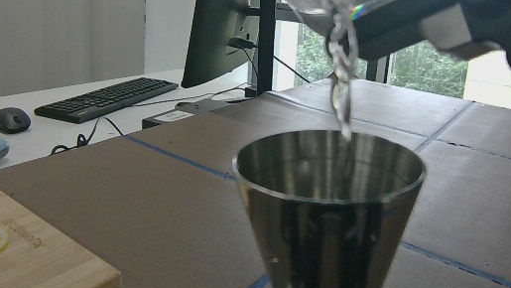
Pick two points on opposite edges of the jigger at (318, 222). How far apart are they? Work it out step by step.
Actual span ~ 3.8 cm
Endpoints: (250, 222), (407, 222)
Span in the image = 407 - 250 = 157 px
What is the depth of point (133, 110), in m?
1.219
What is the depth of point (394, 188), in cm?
13.9
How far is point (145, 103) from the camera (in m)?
1.300
